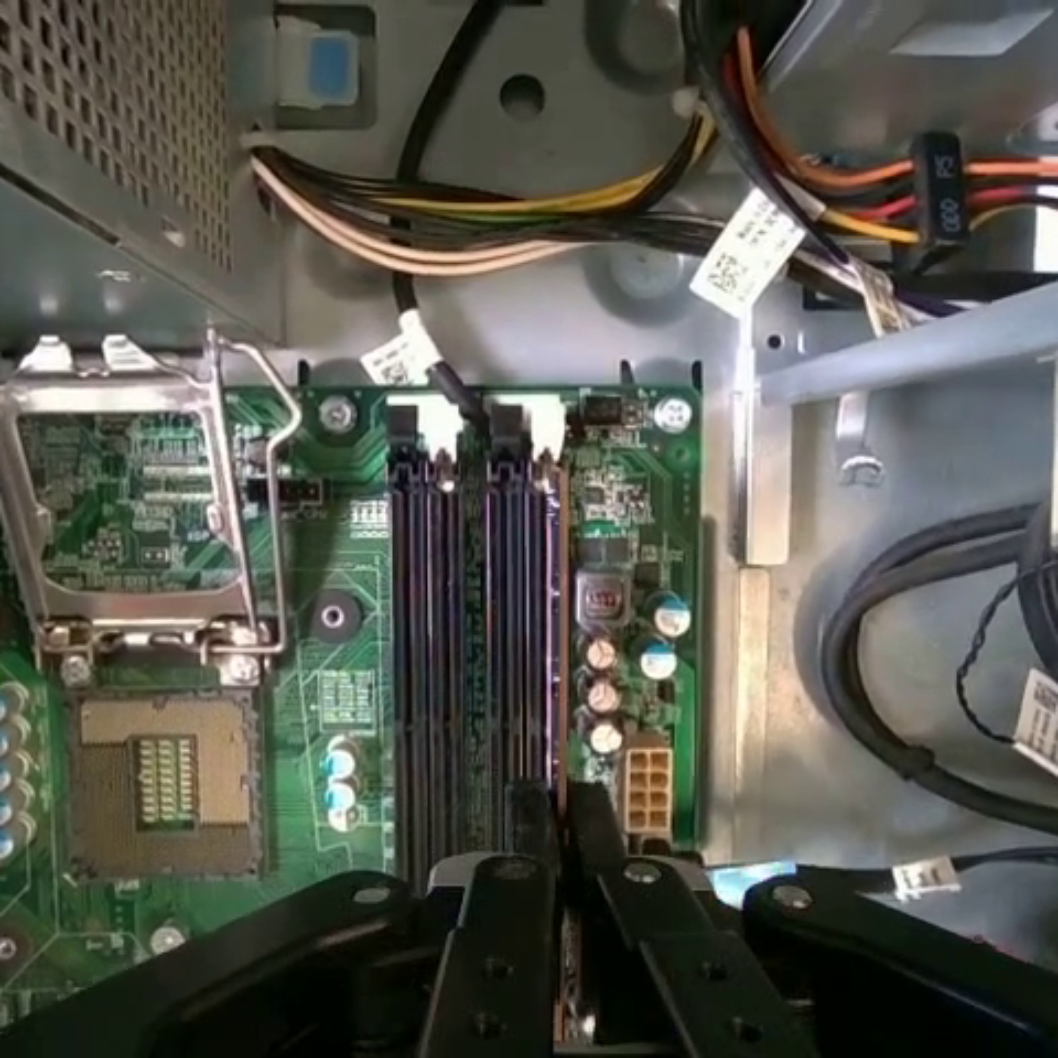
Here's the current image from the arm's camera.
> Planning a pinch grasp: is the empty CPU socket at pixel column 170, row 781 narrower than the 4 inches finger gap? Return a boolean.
True
